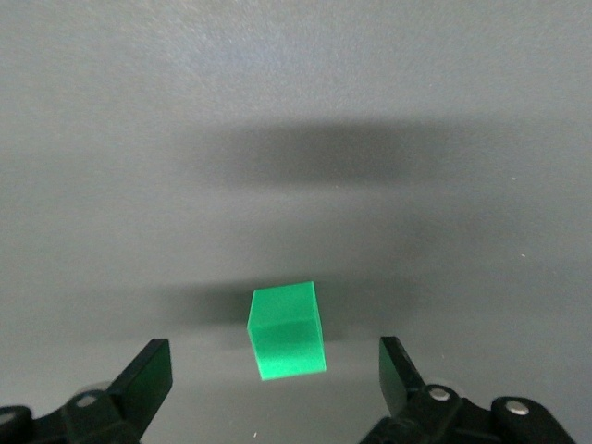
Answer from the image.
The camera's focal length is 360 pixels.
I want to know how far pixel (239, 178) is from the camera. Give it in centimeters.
approximately 18.4 cm

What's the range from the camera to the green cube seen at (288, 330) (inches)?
approximately 6.9 in

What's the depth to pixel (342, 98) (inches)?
approximately 6.7 in

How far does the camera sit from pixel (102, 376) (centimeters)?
approximately 22.7 cm

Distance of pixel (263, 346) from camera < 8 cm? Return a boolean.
false

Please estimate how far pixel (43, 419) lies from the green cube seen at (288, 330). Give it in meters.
approximately 0.100 m

